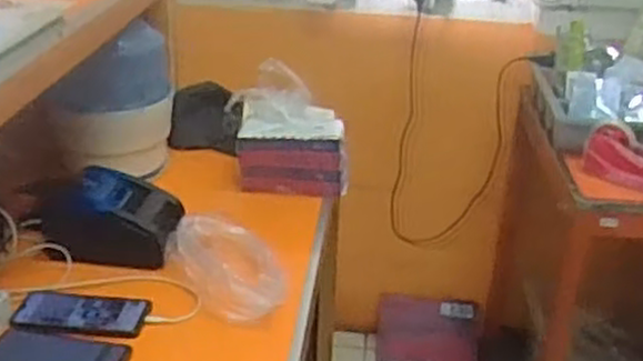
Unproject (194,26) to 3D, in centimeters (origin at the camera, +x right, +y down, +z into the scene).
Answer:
(-34.1, -41.7, 226.7)

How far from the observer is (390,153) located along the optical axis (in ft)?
7.20

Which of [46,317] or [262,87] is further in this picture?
[262,87]

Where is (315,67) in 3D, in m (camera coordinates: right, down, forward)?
(-0.014, -0.299, 2.203)

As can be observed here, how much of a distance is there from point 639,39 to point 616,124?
387mm

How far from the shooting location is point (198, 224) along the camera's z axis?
4.057ft

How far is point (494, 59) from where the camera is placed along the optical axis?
204.2cm

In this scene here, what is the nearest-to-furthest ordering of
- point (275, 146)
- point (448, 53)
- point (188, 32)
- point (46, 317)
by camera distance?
point (46, 317) < point (275, 146) < point (448, 53) < point (188, 32)

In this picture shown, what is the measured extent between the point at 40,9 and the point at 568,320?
1224mm

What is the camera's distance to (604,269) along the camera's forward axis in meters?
1.78

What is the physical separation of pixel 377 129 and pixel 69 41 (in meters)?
1.14

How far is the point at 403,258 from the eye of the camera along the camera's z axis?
235.5cm

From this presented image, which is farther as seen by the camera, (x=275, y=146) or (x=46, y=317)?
(x=275, y=146)

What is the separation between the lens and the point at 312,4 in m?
2.01

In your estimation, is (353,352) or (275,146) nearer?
(275,146)

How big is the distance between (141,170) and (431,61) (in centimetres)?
87.2

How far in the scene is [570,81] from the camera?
1.65m

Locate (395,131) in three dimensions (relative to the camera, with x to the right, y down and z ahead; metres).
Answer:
(0.195, -0.128, 2.175)

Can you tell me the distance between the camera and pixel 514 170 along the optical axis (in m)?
2.12

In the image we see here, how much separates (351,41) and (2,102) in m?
1.28

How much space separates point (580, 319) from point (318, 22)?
38.89 inches

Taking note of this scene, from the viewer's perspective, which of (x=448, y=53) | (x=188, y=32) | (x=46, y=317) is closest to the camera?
(x=46, y=317)

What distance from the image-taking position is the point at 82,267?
120.3cm
